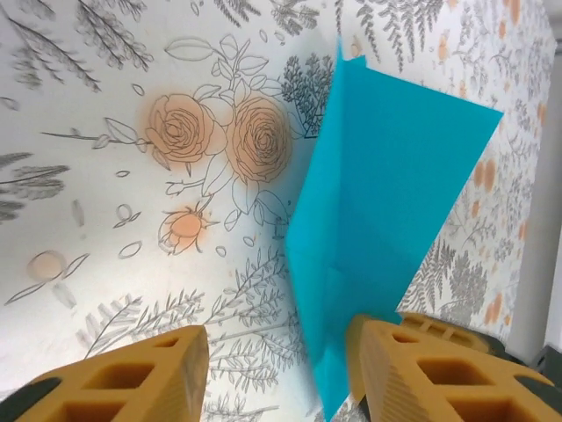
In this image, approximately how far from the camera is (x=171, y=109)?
5.11 inches

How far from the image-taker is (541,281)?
24.11 inches

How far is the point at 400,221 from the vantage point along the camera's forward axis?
6.14 inches

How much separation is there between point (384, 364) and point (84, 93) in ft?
0.379

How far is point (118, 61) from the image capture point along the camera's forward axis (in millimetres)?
115

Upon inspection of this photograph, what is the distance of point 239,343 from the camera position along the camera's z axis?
166 millimetres

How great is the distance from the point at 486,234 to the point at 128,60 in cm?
44.8

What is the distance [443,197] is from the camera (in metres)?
0.144

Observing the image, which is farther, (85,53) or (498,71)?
(498,71)

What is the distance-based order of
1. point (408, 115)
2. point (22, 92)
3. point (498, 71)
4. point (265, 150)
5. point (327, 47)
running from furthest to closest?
1. point (498, 71)
2. point (327, 47)
3. point (265, 150)
4. point (408, 115)
5. point (22, 92)

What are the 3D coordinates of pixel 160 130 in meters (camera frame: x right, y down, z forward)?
(-0.043, -0.030, 0.128)

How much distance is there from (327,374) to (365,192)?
0.339ft

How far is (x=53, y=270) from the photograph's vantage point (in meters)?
0.109

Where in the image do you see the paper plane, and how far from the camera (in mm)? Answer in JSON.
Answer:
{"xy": [386, 202], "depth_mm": 156}

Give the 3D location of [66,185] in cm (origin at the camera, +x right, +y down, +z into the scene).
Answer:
(-6.7, -0.8, 10.9)

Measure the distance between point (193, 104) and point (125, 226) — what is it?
5.4 cm

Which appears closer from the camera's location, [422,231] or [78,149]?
[78,149]

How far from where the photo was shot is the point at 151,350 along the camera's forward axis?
0.247 feet
